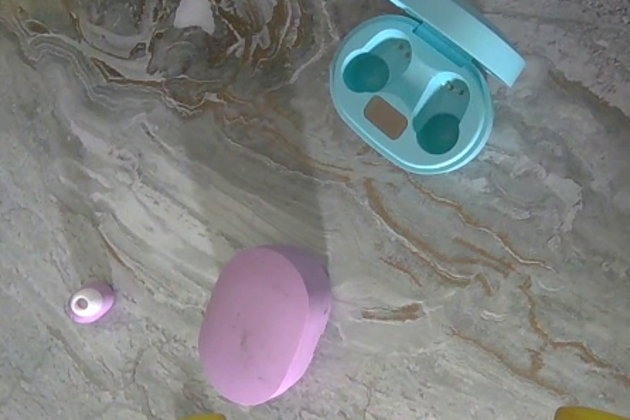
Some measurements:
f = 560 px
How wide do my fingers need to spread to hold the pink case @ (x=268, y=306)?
~4.1 cm.
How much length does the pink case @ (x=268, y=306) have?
~6.0 cm.
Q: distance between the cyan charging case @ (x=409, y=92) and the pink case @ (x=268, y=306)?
~8.6 cm.
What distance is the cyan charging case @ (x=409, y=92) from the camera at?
~17.8 cm.
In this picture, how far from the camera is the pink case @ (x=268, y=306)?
~19.1 cm.
